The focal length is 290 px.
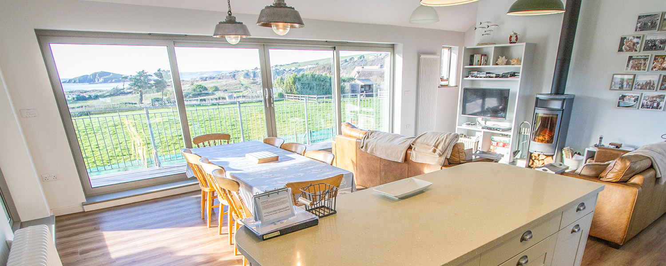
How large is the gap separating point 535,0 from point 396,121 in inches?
127

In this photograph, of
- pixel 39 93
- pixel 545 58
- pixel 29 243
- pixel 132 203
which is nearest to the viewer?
pixel 29 243

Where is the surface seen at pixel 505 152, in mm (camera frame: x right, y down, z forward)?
(3018, 345, 5035)

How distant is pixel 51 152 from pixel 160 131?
109 cm

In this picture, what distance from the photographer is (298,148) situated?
314cm

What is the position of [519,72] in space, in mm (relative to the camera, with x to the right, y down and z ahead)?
(3001, -969, 4648)

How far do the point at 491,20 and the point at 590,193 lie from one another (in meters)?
4.33

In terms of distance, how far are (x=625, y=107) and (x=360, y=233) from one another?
4.75 m

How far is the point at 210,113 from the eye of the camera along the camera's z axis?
4.19 metres

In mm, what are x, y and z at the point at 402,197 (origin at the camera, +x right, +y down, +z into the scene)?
(357, 330, 1473)

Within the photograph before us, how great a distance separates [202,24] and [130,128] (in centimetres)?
167

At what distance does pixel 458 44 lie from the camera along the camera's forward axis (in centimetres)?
626

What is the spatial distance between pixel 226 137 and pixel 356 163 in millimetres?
1733

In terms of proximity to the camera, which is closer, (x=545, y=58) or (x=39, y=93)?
(x=39, y=93)

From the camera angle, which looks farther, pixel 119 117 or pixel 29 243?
pixel 119 117

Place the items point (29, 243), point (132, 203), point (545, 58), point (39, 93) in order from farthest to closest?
point (545, 58) > point (132, 203) > point (39, 93) > point (29, 243)

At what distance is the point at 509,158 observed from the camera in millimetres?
4824

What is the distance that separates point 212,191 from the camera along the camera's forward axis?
9.57ft

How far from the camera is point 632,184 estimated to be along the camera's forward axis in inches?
90.9

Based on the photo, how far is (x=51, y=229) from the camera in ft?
9.29

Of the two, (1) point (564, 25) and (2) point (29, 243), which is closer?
(2) point (29, 243)

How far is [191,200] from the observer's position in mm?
3627

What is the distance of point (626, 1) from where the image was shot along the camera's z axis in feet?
12.3
